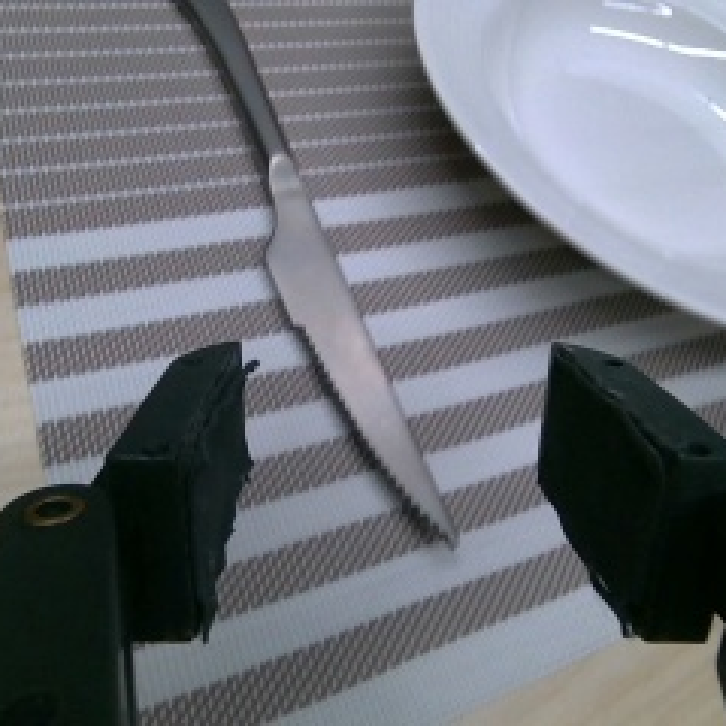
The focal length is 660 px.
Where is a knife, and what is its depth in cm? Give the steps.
Location: (304, 264)
Edges: (276, 289), (337, 263)
Apparent size = √((337 − 276)² + (289 − 263)²) = 66 px
True size ≈ 2.1 cm
Distance = focal length × true size ÷ apparent size = 660 × 2.1 ÷ 66 = 21.0 cm
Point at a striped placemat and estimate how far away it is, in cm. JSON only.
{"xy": [379, 627], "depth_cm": 15.5}
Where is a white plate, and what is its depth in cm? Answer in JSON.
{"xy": [688, 128], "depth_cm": 27.6}
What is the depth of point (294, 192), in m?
0.21
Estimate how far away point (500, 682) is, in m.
0.16
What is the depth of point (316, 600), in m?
0.15
